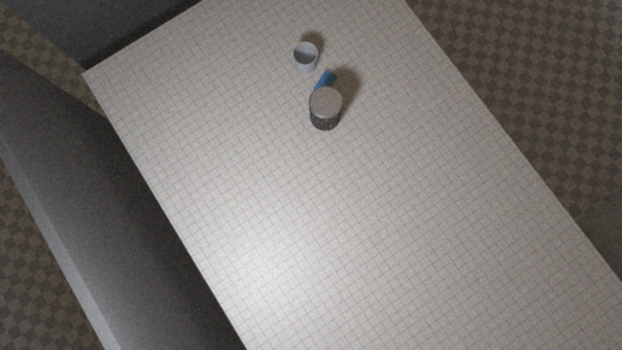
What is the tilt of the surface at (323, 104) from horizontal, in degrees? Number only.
0
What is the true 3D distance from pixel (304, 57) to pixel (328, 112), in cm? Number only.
21.3
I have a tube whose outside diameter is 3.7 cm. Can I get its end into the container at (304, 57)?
yep
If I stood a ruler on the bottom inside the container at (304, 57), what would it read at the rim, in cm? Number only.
5.1
